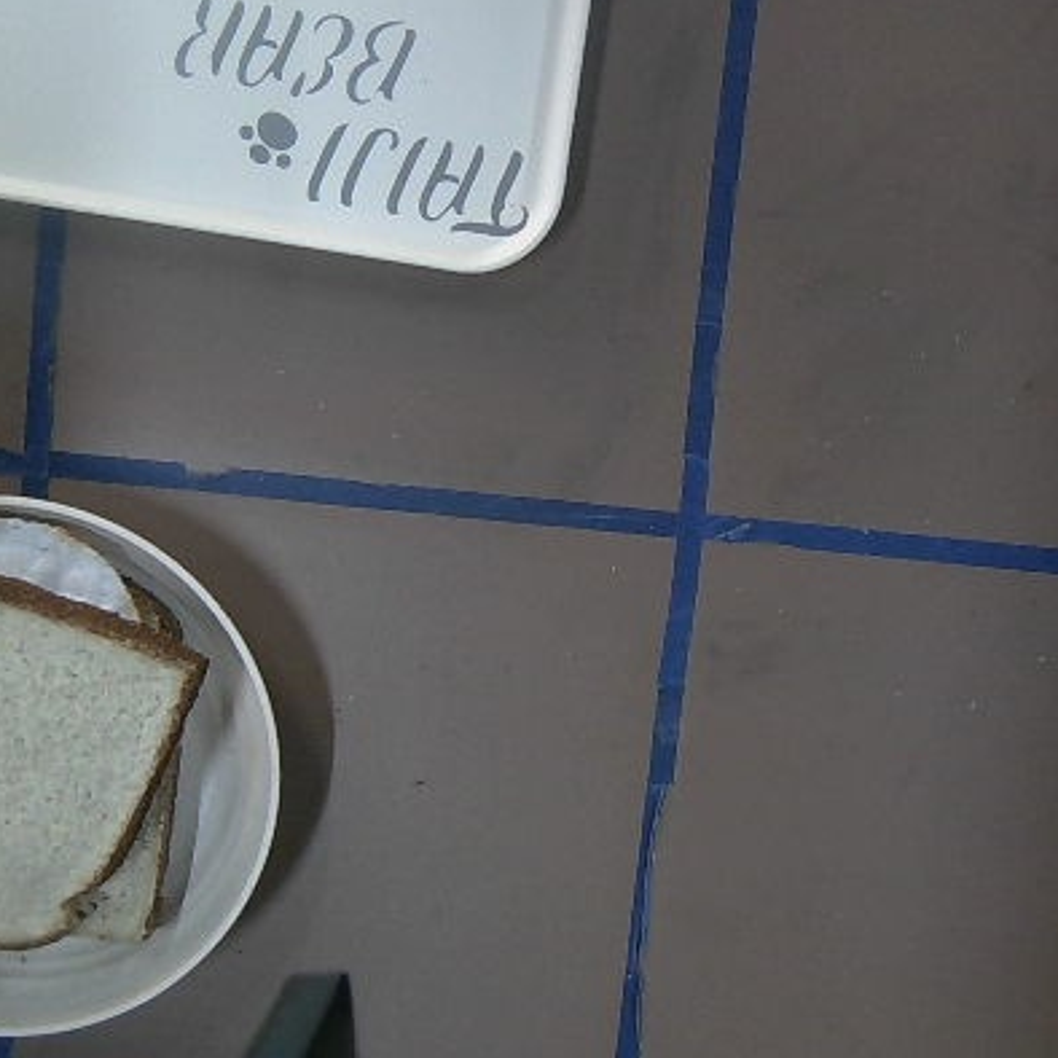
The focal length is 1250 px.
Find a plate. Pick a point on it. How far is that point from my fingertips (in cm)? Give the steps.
Where the fingertips would meet: pixel (725, 994), depth ≈ 16.0 cm
Plate: pixel (76, 981), depth ≈ 47.0 cm
Ahead = object depth − fingertip depth = 47.0 − 16.0 = 31.0 cm
Right of the fingertips ≈ -22.2 cm
Down from the fingertips ≈ 10.7 cm
Distance = √(ahead² + right² + down²) = √(31.0² + (-22.2)² + 10.7²) = 39.6 cm
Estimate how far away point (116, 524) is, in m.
0.464
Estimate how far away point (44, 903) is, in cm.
44.7
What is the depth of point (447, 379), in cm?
46.2
